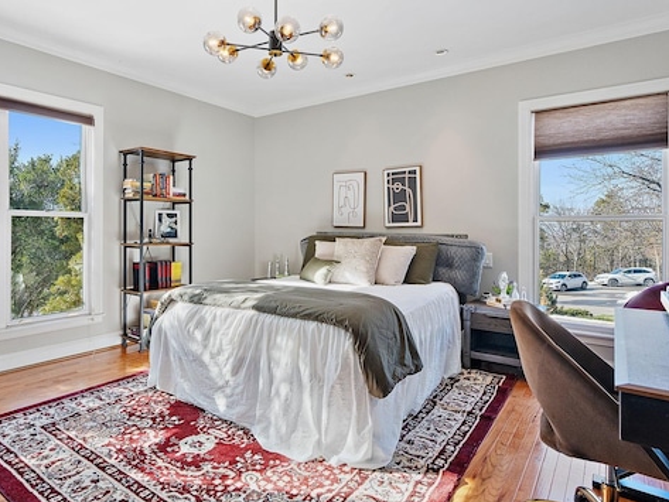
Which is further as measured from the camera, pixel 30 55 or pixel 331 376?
pixel 30 55

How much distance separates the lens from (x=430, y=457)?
229cm

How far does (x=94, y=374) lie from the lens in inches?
131

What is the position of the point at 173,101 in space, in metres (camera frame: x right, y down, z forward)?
(-1.74, -1.61, 4.56)

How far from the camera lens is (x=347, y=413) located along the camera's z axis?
2.18m

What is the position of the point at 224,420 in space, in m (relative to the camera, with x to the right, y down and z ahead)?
(-0.67, 1.02, 2.60)

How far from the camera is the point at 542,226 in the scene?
402cm

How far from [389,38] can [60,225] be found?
10.7ft

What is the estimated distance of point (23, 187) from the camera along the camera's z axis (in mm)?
3441

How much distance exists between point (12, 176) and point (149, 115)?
4.75 feet

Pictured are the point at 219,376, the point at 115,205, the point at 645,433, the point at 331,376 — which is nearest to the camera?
the point at 645,433

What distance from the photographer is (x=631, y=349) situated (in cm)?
126

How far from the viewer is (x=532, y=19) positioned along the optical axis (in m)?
3.38

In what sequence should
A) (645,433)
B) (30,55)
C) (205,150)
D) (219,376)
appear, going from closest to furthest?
(645,433) < (219,376) < (30,55) < (205,150)

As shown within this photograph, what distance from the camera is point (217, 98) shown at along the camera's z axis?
4.99 metres

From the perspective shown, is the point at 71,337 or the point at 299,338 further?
the point at 71,337

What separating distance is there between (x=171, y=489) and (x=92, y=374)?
187cm

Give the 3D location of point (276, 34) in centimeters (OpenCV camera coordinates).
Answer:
(-33, -120, 240)

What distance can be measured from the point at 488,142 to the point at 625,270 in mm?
1505

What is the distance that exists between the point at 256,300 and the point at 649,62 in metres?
3.40

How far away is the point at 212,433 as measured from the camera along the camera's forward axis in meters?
2.43

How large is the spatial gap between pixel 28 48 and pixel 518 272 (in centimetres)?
453

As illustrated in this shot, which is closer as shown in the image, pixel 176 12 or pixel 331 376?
pixel 331 376
